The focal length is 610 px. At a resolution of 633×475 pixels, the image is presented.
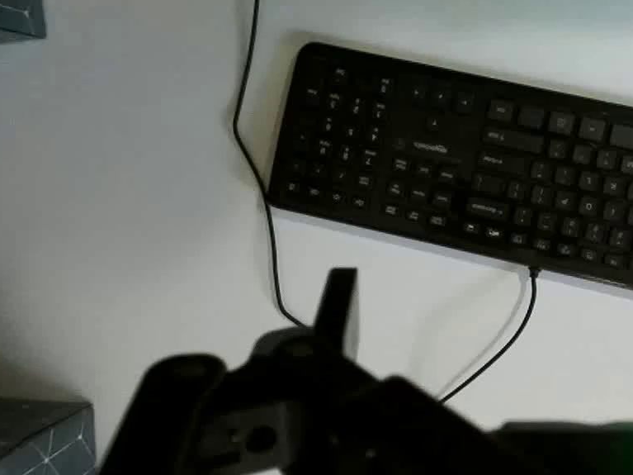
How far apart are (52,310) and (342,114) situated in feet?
1.071

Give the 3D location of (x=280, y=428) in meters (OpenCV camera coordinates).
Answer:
(-0.006, 0.036, 0.118)

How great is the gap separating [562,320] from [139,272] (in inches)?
14.60

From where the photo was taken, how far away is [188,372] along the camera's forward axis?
0.358ft

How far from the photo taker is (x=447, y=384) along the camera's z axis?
1.683 ft

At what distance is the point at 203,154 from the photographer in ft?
1.762

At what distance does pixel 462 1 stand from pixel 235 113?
0.209m

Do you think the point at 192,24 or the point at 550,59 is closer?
the point at 550,59

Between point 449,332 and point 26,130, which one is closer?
point 449,332

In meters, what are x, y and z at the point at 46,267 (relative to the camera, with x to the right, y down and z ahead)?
(-0.241, 0.027, 0.592)

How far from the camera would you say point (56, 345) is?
0.602 meters

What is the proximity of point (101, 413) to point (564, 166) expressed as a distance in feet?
1.548

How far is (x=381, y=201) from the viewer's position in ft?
1.589

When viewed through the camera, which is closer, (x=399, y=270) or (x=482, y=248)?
(x=482, y=248)

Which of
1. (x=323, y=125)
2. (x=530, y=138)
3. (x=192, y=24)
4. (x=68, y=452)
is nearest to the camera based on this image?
(x=530, y=138)

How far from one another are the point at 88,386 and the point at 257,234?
8.68 inches

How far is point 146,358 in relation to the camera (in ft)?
1.906

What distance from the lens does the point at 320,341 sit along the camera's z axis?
12.0cm

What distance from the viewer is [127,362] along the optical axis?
58.6cm

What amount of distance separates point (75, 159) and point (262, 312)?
0.213 meters

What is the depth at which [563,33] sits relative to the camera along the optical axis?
453mm

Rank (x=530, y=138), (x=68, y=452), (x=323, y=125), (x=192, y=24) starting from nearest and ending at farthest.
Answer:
(x=530, y=138), (x=323, y=125), (x=192, y=24), (x=68, y=452)

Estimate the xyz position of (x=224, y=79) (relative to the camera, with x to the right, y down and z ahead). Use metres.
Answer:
(-0.075, -0.133, 0.523)
